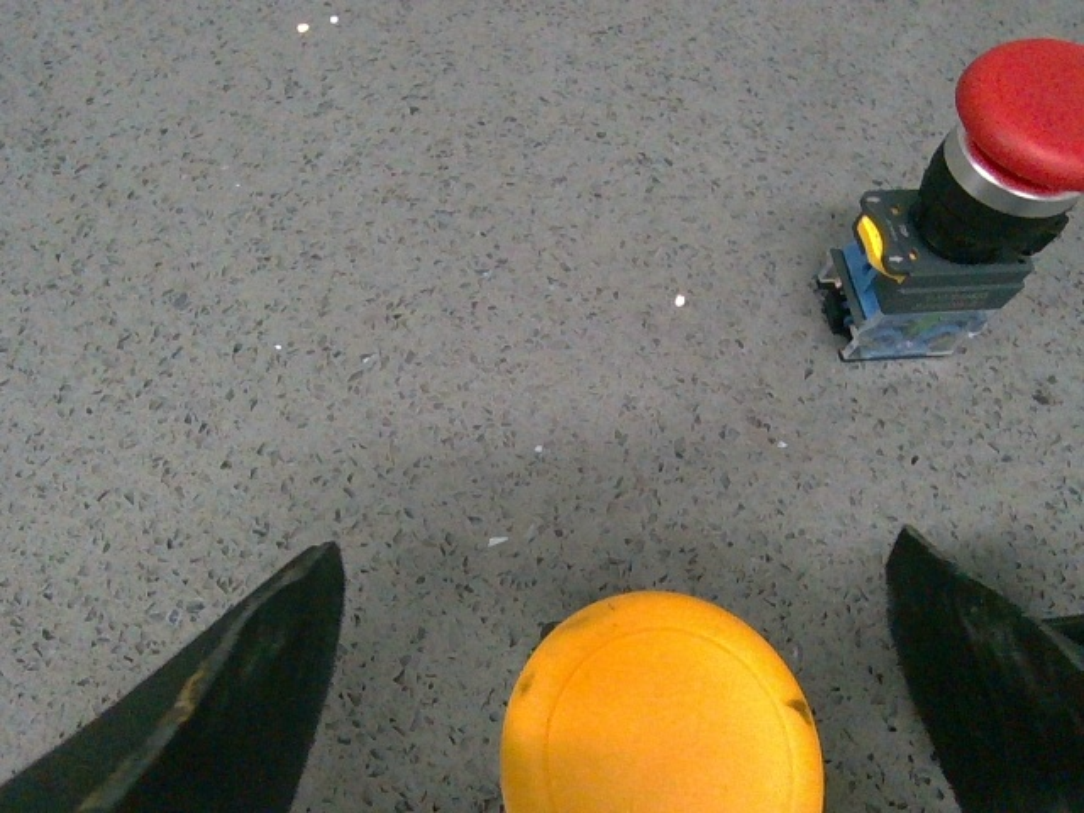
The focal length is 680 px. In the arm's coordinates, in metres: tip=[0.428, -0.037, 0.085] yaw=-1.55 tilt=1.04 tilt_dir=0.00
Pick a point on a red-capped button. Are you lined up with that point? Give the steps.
Red-capped button: at (966, 204)
Spot straight below the gripper: (573, 627)
Error right in the picture ≈ 0.081 m
Error up in the picture ≈ 0.077 m
Picture right, in the arm's axes = (cos(yaw), sin(yaw)) = (cos(-1.55), sin(-1.55)) = (0.021, -1.000)
Picture up, in the arm's axes = (-sin(yaw), cos(yaw)) = (1.000, 0.021)
Move = error right × picture right + error up × picture up = 0.081 × (0.021, -1.000) + 0.077 × (1.000, 0.021) = (0.079, -0.079) m
New position = tip + move = (0.428, -0.037) + (0.079, -0.079) = (0.507, -0.116) m
Distance to move = √(0.079² + (-0.079)²) = 0.112 m
Lined up (within 0.02 m)? 0.112 ≥ 0.02, so no
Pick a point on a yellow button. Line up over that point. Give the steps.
Yellow button: at (661, 708)
Spot straight below the gripper: (573, 627)
Error right in the picture ≈ 0.003 m
Error up in the picture ≈ -0.025 m
Picture right, in the arm's axes = (cos(yaw), sin(yaw)) = (cos(-1.55), sin(-1.55)) = (0.021, -1.000)
Picture up, in the arm's axes = (-sin(yaw), cos(yaw)) = (1.000, 0.021)
Move = error right × picture right + error up × picture up = 0.003 × (0.021, -1.000) + (-0.025) × (1.000, 0.021) = (-0.025, -0.004) m
New position = tip + move = (0.428, -0.037) + (-0.025, -0.004) = (0.403, -0.041) m
Distance to move = √((-0.025)² + (-0.004)²) = 0.025 m
Already lined up (within 0.02 m)? 0.025 ≥ 0.02, so no
